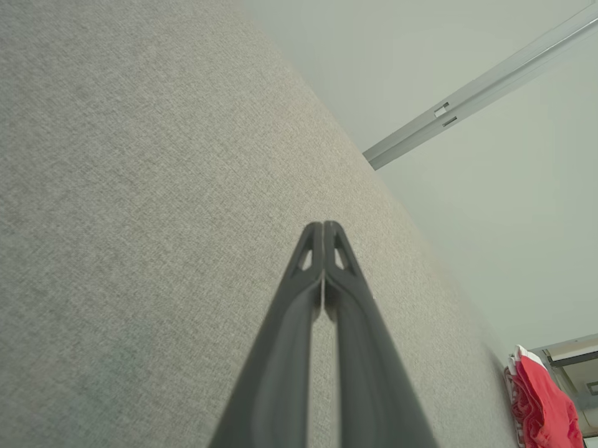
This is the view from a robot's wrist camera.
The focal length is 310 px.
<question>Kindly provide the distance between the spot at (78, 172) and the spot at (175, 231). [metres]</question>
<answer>0.054</answer>
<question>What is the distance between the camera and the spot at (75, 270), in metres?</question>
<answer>0.137</answer>
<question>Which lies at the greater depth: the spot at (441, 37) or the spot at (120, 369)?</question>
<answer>spot at (441, 37)</answer>
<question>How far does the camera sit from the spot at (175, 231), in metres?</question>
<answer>0.175</answer>
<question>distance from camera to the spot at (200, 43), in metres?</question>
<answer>0.261</answer>
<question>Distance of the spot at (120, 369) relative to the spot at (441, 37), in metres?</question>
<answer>0.749</answer>
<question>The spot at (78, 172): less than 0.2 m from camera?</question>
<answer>Yes.</answer>
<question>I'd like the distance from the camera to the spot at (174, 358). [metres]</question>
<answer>0.153</answer>
